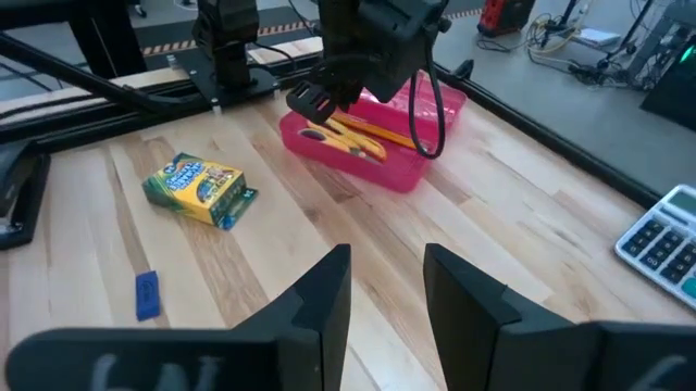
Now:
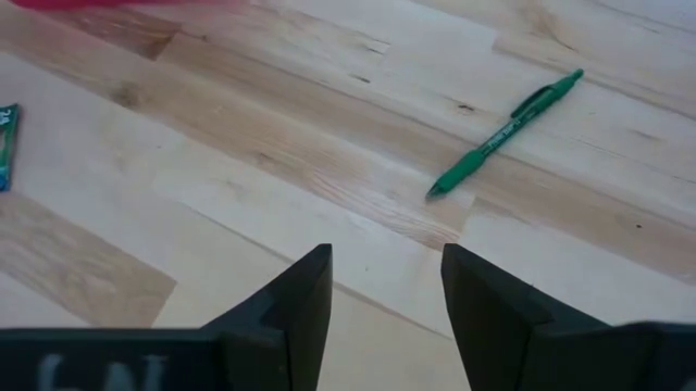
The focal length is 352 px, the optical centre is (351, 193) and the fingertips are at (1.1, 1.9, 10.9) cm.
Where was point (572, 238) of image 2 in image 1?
out of view
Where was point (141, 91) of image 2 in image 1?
[322, 216]
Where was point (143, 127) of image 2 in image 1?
[312, 234]
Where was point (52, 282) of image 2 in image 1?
[221, 292]
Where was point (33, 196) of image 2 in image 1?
[238, 241]
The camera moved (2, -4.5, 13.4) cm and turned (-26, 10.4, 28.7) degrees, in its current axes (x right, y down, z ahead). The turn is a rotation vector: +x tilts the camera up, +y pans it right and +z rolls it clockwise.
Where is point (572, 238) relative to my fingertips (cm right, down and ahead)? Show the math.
In image 1: out of view, so can't triangulate
Estimated depth: about 21.6 cm
Right of the camera = (x - centre x) * depth / focal length = (572 - 351) * 21.6 / 352 = 13.6 cm
Down from the camera = (y - centre y) * depth / focal length = (238 - 193) * 21.6 / 352 = 2.8 cm
Offset = (right, down, depth) - fingertips = (13.6, 2.8, 21.6) - (1.1, 1.9, 10.9) = (12.5, 0.9, 10.7) cm
Between the fingers? no
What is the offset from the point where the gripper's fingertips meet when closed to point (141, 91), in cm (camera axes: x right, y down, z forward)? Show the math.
In image 1: (322, 216)
Lens distortion: small
Without the rotation = (322, 216) rotated by (26, -10.4, -28.7) degrees = (227, 84)
Shift in x = 227 - 141 = 86 px
Pixels from centre = 227 - 351 = -124 px
Depth = (focal length * move right - pixels from centre * move ahead) / shift = (352 * 2 - (-124) * 13.4) / 86 = (704 - (-1661.6)) / 86 = 2365.6 / 86 = 27.5 cm
Right of the camera: about -16.7 cm
Down from the camera: about -8.0 cm
Offset = (right, down, depth) - fingertips = (-16.7, -8.0, 27.5) - (1.1, 1.9, 10.9) = (-17.8, -9.9, 16.6) cm
Between the fingers? no
